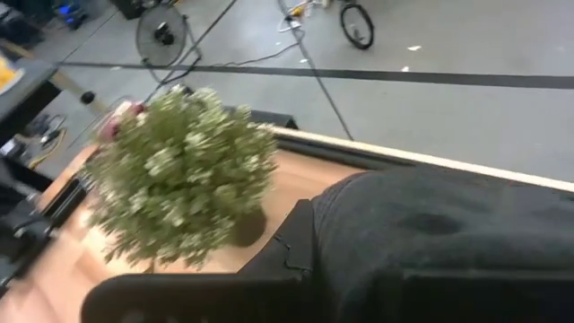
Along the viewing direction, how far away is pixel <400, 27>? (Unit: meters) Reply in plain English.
Pixel <400, 27> appears at a camera distance of 1.824 m.
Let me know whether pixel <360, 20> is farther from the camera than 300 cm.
no
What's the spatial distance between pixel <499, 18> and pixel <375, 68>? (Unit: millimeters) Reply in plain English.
The vector from pixel <499, 18> to pixel <375, 68> has a length of 671 mm.
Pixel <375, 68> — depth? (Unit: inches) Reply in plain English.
Along the camera's viewing axis, pixel <375, 68> is 67.4 in out.
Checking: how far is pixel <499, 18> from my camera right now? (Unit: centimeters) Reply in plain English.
Pixel <499, 18> is at a depth of 153.9 cm.
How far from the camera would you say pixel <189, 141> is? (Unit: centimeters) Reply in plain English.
Pixel <189, 141> has a depth from the camera of 24.8 cm.
